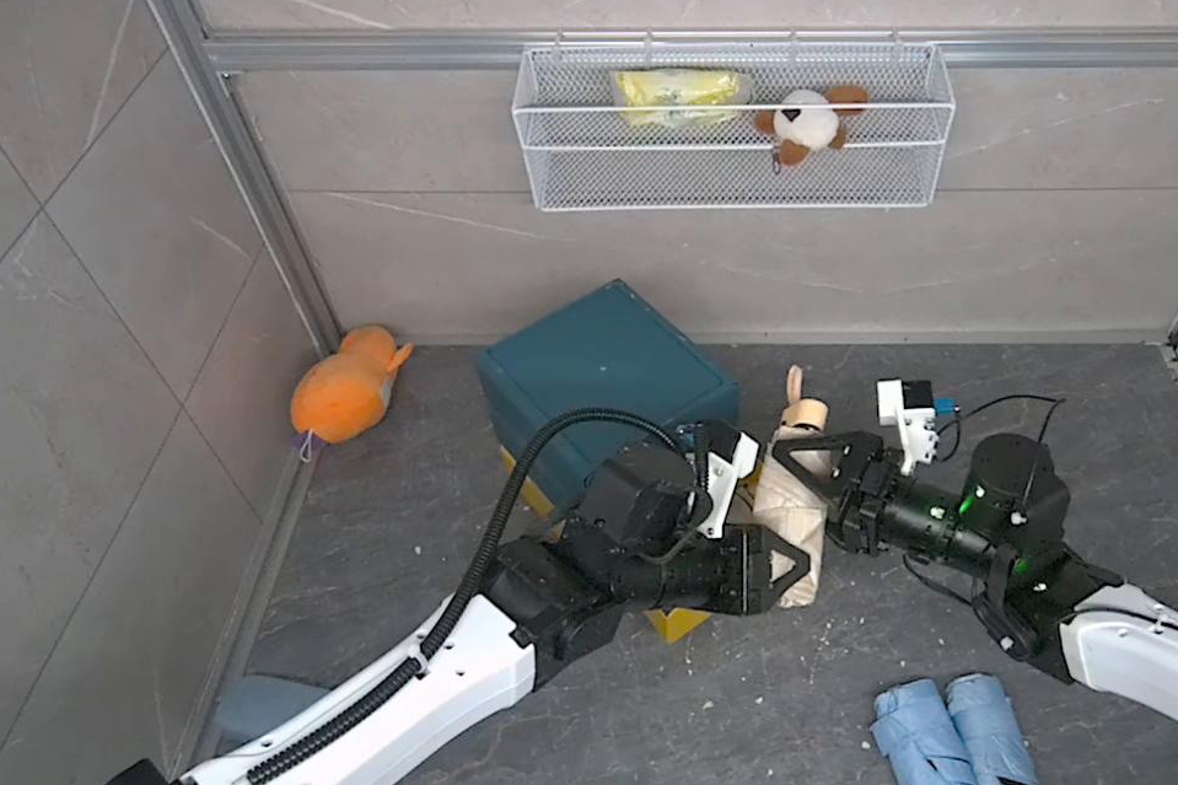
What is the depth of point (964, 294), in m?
1.209
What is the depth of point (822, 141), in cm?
87.3
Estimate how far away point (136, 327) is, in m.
0.856
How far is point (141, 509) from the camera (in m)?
0.862
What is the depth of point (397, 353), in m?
1.147
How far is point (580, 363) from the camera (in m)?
0.903
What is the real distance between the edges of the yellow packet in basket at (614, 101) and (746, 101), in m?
0.127
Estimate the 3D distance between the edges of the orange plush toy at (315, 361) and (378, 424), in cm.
11.1
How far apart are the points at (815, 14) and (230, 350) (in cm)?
74.7
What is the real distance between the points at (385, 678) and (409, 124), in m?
0.738
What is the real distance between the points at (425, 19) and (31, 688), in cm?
71.5
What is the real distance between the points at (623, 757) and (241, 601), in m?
0.506
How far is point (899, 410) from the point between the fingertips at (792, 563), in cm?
15.6
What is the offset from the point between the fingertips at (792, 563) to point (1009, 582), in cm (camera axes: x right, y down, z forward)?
15.0, -0.1, -9.6
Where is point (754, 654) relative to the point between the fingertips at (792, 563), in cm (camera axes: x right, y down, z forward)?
-2.3, 12.7, 19.2
